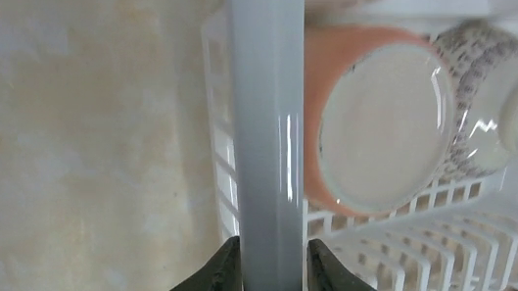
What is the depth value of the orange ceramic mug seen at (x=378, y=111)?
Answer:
Its depth is about 0.153 m.
